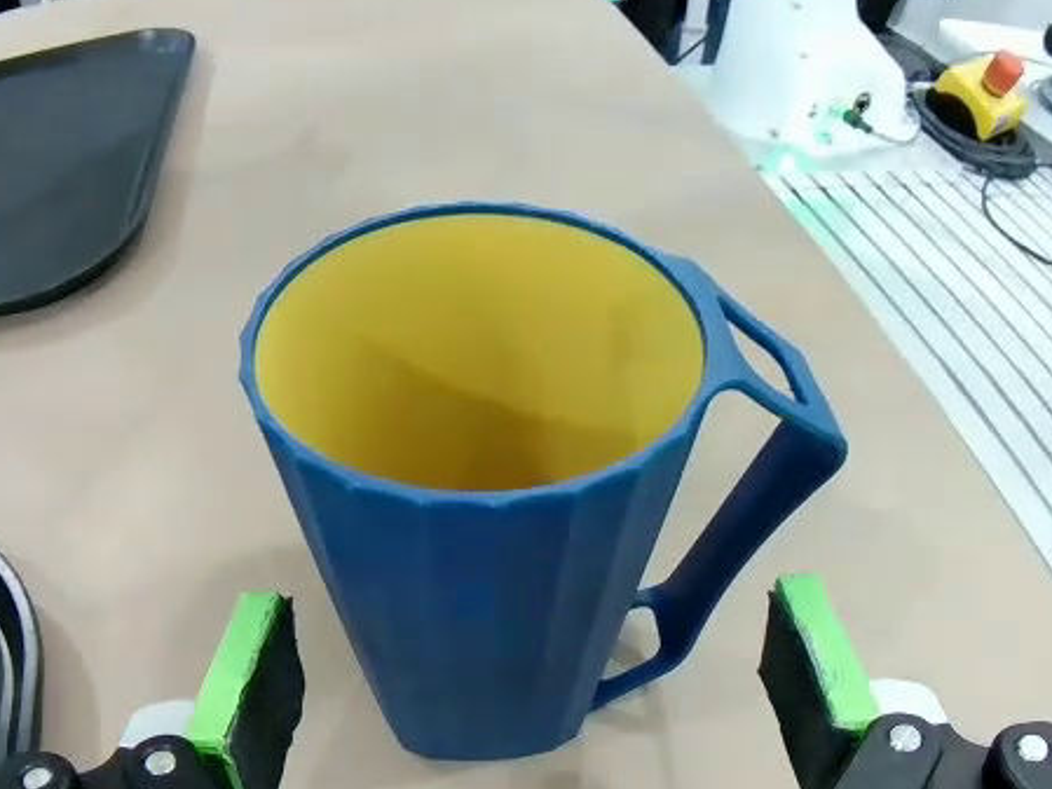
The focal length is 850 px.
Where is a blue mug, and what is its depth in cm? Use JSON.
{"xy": [481, 382], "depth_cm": 18.8}
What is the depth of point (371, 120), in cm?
45.9
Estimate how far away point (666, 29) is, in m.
2.635
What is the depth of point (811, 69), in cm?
67.9
